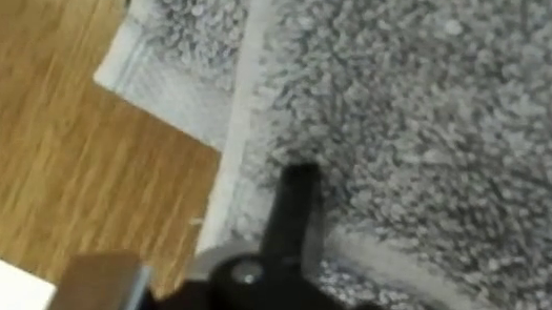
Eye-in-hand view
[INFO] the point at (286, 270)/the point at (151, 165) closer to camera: The point at (286, 270).
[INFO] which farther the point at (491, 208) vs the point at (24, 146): The point at (24, 146).
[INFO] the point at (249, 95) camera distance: 15.8 cm.
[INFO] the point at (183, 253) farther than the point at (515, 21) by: 5.0 cm.
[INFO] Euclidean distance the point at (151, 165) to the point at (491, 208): 7.6 cm.
